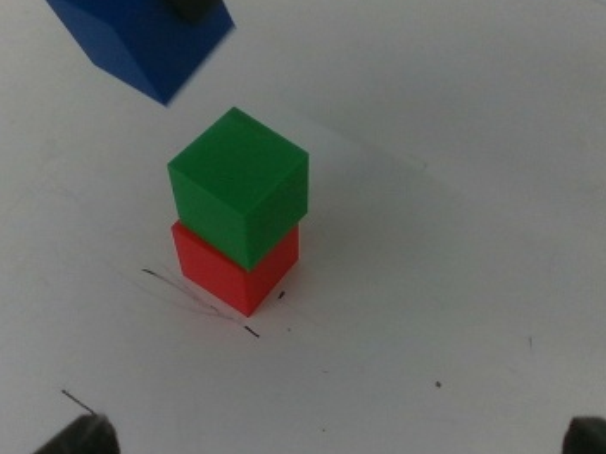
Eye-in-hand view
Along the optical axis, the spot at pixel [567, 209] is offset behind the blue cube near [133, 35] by 0.200 meters.
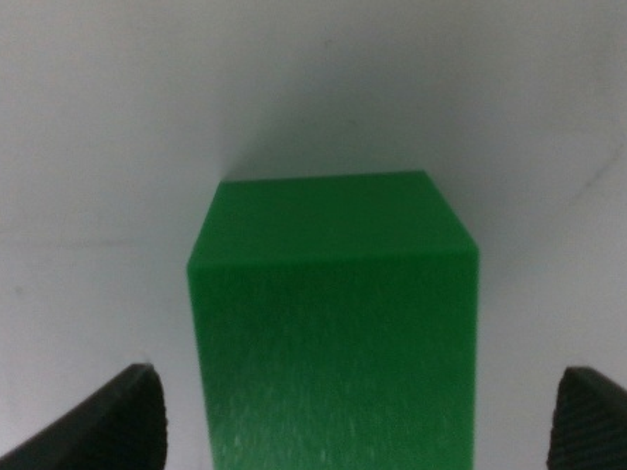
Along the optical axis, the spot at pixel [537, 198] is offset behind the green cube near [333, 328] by 0.044 meters.
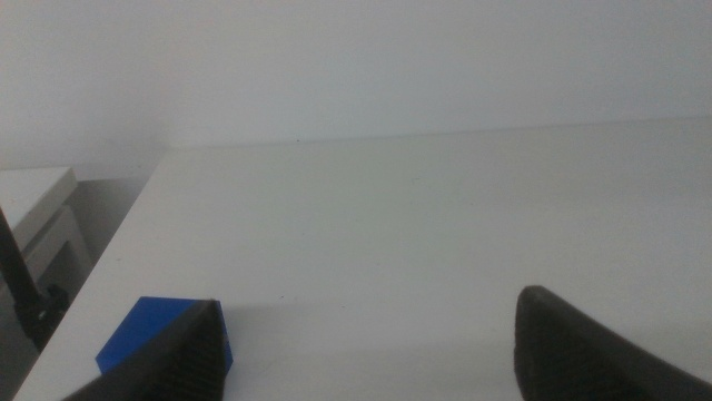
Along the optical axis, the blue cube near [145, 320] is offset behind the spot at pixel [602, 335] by 0.198 meters.
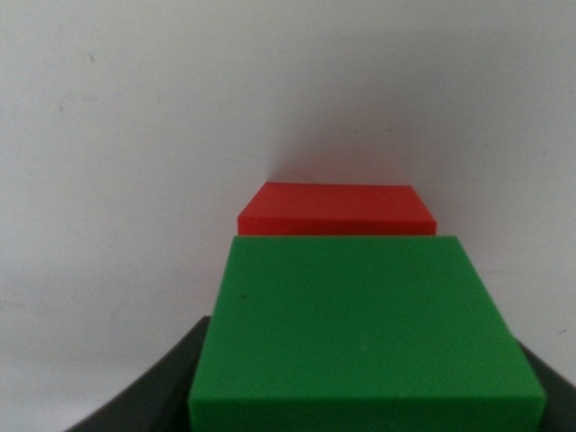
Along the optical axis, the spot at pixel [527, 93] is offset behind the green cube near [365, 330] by 0.078 meters.
